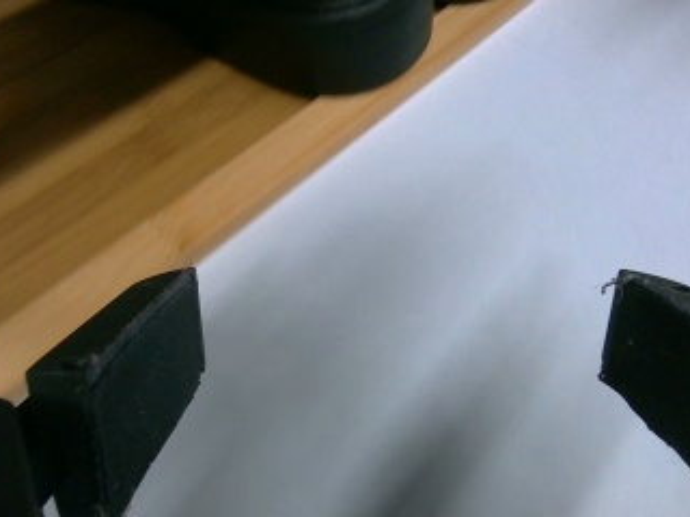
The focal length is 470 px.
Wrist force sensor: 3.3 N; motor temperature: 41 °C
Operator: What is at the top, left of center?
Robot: A dark, rounded object
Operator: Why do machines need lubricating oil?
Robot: Oil reduces friction and wear between moving parts.
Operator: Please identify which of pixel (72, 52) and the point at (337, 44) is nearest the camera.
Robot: point at (337, 44)
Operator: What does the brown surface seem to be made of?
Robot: Wood, possibly bamboo
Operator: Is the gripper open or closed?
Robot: The gripper is open.
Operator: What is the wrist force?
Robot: 3.3 N
